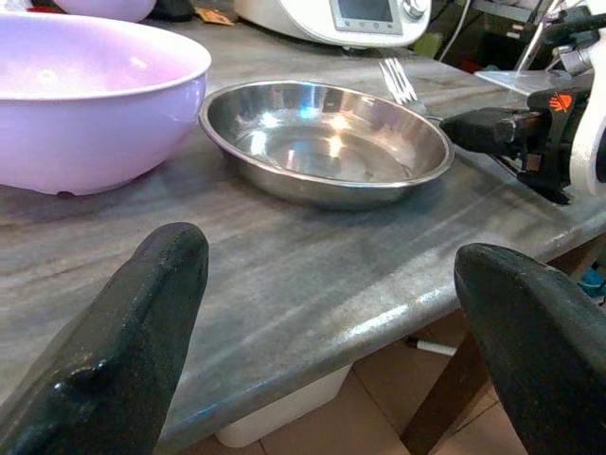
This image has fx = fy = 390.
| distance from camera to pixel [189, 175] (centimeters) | 23.0 |
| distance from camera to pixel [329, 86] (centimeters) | 30.2 |
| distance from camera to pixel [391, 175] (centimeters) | 26.4 |
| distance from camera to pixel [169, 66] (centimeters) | 23.1 |
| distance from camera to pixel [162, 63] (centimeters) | 23.4 |
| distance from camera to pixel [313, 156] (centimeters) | 27.0 |
